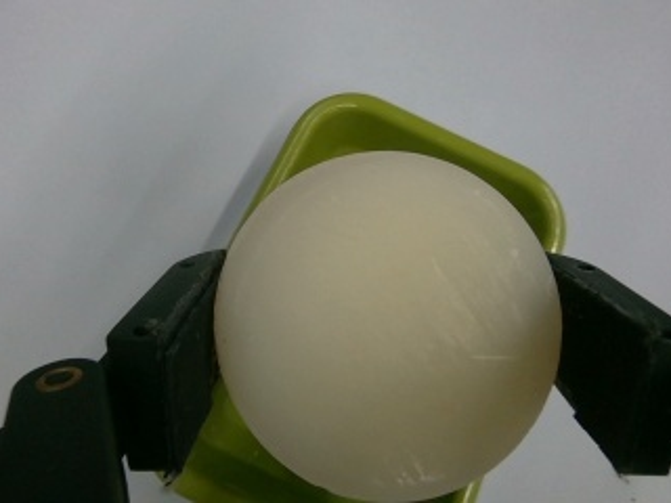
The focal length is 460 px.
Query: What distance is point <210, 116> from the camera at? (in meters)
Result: 0.183 meters
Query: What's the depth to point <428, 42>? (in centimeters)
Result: 20.1 centimeters
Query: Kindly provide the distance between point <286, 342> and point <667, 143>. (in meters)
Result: 0.208 meters
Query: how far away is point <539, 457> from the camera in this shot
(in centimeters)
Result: 15.9 centimeters
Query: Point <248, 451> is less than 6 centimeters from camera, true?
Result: no
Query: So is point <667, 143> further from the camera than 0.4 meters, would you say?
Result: no
